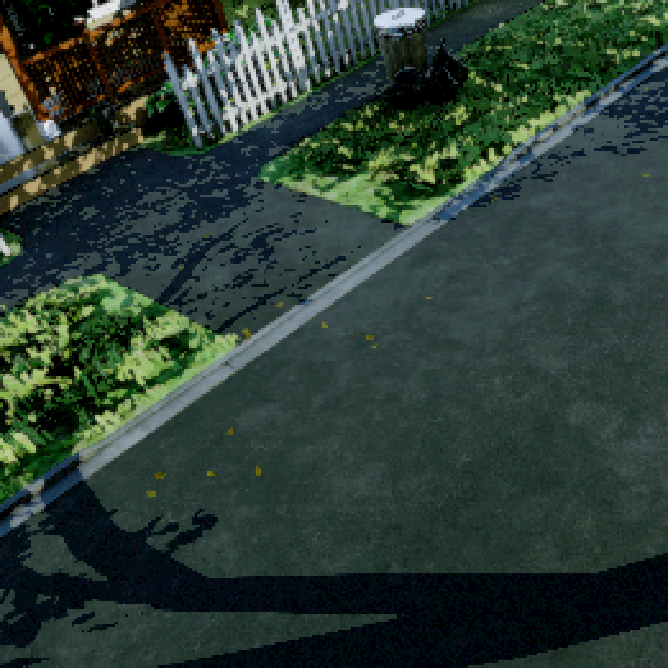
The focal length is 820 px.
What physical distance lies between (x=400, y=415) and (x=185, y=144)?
23.5 ft

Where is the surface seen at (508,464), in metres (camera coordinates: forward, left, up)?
(5.42, -1.19, -0.90)

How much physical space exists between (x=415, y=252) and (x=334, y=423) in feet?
8.49

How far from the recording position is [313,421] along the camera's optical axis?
640 cm

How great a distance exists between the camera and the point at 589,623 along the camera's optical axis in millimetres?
4208

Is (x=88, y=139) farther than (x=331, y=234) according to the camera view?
Yes

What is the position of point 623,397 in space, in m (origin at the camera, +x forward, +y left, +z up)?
(5.67, -2.06, -0.47)

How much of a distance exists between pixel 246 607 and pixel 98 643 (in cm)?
98

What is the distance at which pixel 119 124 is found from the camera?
12.7 m

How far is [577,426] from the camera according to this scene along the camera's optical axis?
5559 mm

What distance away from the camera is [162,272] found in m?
9.08

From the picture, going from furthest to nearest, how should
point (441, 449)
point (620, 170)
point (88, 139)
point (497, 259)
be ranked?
point (88, 139), point (620, 170), point (497, 259), point (441, 449)

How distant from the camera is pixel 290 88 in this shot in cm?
1256

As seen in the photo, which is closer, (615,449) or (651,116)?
(615,449)

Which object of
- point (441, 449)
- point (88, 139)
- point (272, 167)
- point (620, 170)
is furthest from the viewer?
point (88, 139)

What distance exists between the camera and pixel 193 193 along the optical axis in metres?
10.6

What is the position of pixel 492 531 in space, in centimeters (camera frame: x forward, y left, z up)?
(496, -100, -125)

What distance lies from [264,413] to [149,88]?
787 centimetres

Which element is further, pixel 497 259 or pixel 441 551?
pixel 497 259

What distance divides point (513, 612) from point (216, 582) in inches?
77.6

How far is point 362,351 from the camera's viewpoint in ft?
23.1

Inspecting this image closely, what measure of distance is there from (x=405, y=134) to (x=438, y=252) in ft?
9.49

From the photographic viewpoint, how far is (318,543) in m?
5.27
